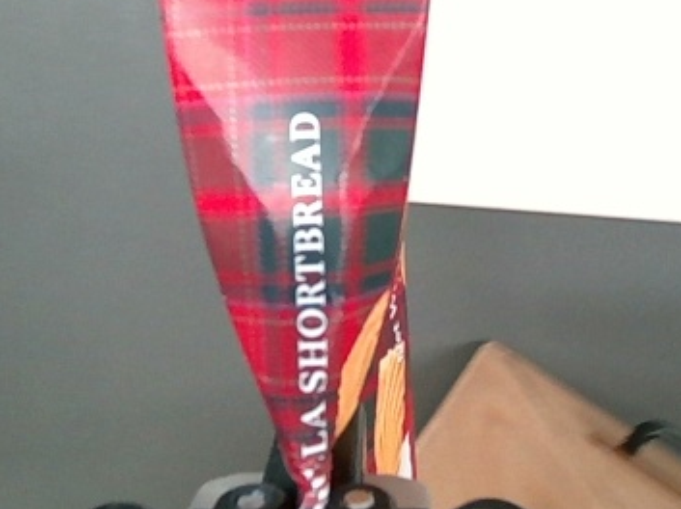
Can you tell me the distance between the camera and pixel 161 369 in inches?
24.25

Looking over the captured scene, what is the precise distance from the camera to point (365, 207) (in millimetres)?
115

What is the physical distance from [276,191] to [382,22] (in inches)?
1.17

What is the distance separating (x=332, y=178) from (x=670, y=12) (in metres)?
0.538

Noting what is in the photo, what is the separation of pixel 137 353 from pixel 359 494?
1.708 ft

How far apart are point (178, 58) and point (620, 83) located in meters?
0.523

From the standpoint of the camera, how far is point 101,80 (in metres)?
0.567

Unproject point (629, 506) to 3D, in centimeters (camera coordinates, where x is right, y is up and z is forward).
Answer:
(15.6, -13.5, 40.7)

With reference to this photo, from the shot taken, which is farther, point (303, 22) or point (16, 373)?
point (16, 373)

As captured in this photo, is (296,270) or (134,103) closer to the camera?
(296,270)

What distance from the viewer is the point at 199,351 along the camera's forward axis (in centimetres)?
61.3

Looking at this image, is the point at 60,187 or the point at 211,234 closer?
the point at 211,234

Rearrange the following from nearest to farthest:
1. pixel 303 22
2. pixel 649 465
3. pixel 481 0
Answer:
pixel 303 22
pixel 649 465
pixel 481 0

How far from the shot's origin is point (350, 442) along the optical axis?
13.8cm

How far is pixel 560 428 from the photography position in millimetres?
473

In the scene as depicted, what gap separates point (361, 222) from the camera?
4.54 inches

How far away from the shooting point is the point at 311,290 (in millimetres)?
116

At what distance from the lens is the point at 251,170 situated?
4.43 inches

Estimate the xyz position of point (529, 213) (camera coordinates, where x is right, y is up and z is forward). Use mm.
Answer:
(150, 33, 587)

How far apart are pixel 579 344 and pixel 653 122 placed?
0.188 meters

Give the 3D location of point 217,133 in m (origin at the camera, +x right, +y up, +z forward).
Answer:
(-0.019, 0.018, 0.113)

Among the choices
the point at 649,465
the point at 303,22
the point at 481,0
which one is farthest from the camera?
the point at 481,0

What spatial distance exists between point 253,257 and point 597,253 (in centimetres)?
52.6
